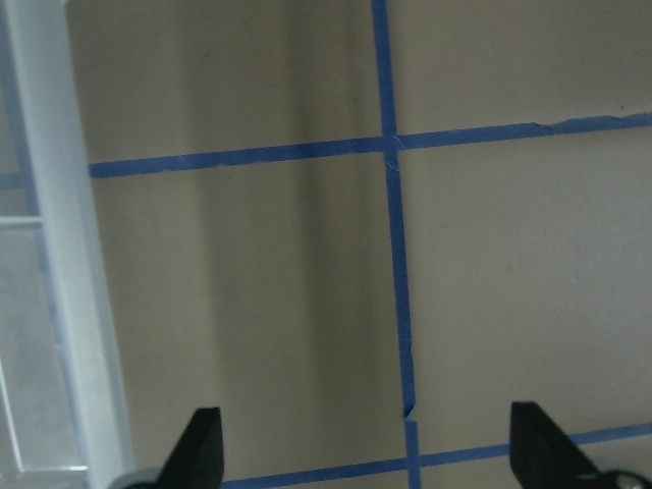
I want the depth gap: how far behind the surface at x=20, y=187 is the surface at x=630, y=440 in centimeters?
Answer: 6.4
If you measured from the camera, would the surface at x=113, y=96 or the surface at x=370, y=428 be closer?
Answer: surface at x=113, y=96
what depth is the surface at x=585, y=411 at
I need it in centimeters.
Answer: 36.5
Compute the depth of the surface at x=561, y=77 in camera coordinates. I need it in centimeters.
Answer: 32.1
